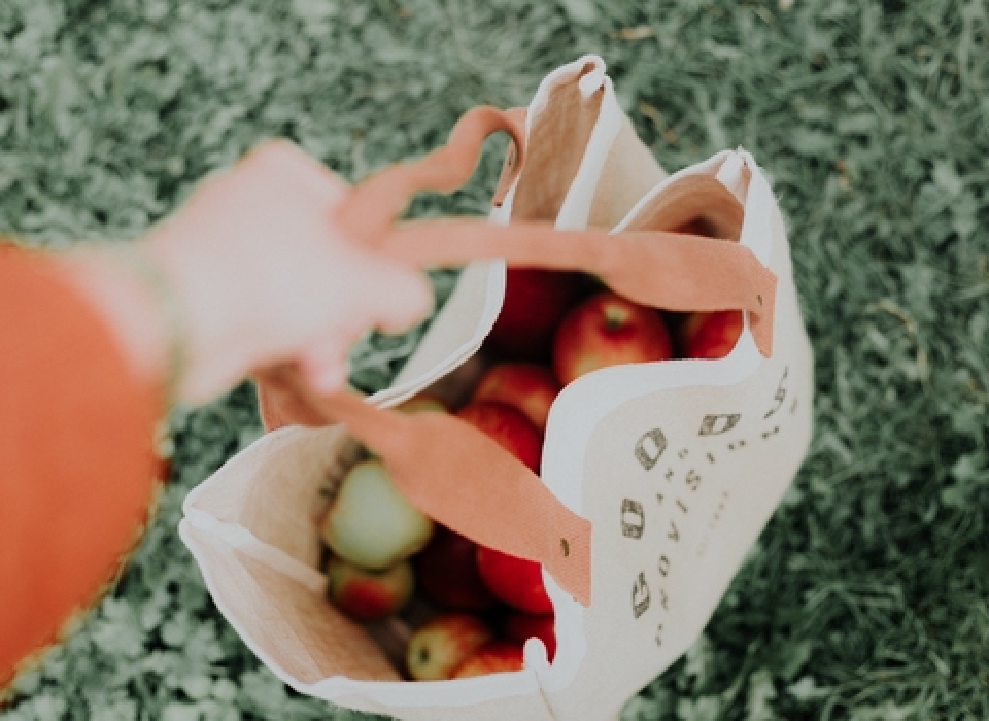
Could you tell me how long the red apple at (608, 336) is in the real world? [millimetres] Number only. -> 74
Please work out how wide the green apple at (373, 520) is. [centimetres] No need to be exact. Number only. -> 6
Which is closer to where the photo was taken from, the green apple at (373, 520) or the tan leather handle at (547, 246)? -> tan leather handle
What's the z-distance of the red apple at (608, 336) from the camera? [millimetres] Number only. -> 915
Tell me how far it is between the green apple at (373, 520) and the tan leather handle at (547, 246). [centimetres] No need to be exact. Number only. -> 31
